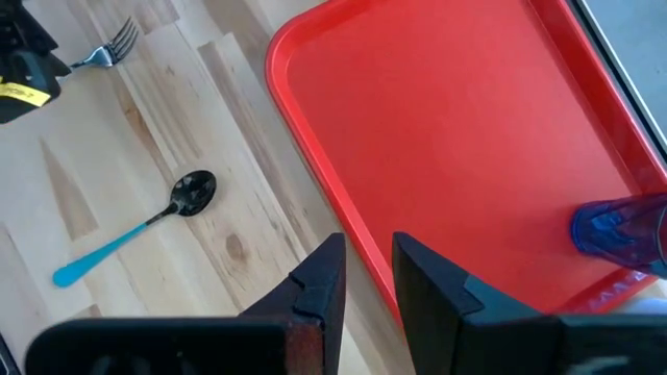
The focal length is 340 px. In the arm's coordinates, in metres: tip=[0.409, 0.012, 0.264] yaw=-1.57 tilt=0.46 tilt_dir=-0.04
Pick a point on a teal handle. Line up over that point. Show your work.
Teal handle: at (66, 276)
Spot straight below the gripper: (342, 229)
Offset right in the image ≈ -0.296 m
Offset up in the image ≈ -0.054 m
Image right, in the arm's axes = (cos(yaw), sin(yaw)) = (cos(-1.57), sin(-1.57)) = (0.001, -1.000)
Image up, in the arm's axes = (-sin(yaw), cos(yaw)) = (1.000, 0.001)
Move = offset right × image right + offset up × image up = -0.296 × (0.001, -1.000) + (-0.054) × (1.000, 0.001) = (-0.054, 0.296) m
Goal = tip + move = (0.409, 0.012) + (-0.054, 0.296) = (0.355, 0.308) m
Distance to move = √((-0.054)² + 0.296²) = 0.301 m
Lined up before moving (within 0.02 m)? 0.301 ≥ 0.02, so no
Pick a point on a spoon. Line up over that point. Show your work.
Spoon: at (193, 192)
Spot straight below the gripper: (342, 229)
Offset right in the image ≈ -0.158 m
Offset up in the image ≈ 0.037 m
Image right, in the arm's axes = (cos(yaw), sin(yaw)) = (cos(-1.57), sin(-1.57)) = (0.001, -1.000)
Image up, in the arm's axes = (-sin(yaw), cos(yaw)) = (1.000, 0.001)
Move = offset right × image right + offset up × image up = -0.158 × (0.001, -1.000) + 0.037 × (1.000, 0.001) = (0.037, 0.158) m
Goal = tip + move = (0.409, 0.012) + (0.037, 0.158) = (0.446, 0.170) m
Distance to move = √(0.037² + 0.158²) = 0.162 m
Lined up before moving (within 0.02 m)? 0.162 ≥ 0.02, so no
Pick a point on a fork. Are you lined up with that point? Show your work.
Fork: at (109, 53)
Spot straight below the gripper: (342, 229)
Offset right in the image ≈ -0.265 m
Offset up in the image ≈ 0.194 m
Image right, in the arm's axes = (cos(yaw), sin(yaw)) = (cos(-1.57), sin(-1.57)) = (0.001, -1.000)
Image up, in the arm's axes = (-sin(yaw), cos(yaw)) = (1.000, 0.001)
Move = offset right × image right + offset up × image up = -0.265 × (0.001, -1.000) + 0.194 × (1.000, 0.001) = (0.194, 0.265) m
Goal = tip + move = (0.409, 0.012) + (0.194, 0.265) = (0.603, 0.277) m
Distance to move = √(0.194² + 0.265²) = 0.328 m
Lined up (within 0.02 m)? 0.328 ≥ 0.02, so no
